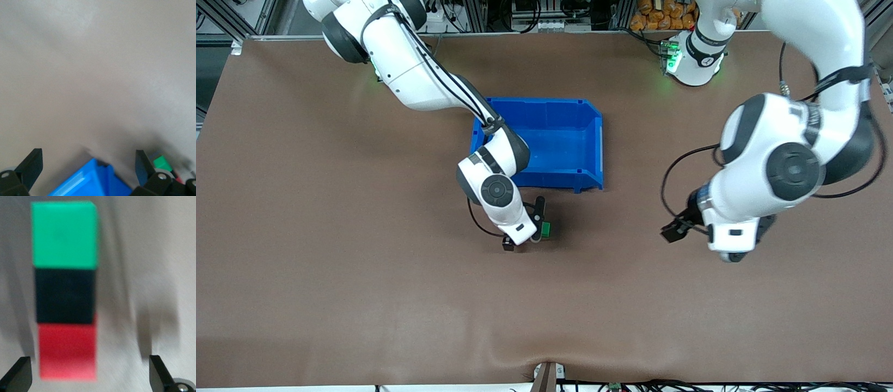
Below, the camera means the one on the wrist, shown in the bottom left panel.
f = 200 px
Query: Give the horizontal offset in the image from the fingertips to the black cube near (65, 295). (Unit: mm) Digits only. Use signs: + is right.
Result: -12
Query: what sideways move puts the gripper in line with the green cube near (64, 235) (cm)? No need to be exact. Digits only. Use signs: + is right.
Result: -1
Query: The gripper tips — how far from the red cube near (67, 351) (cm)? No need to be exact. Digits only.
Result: 4
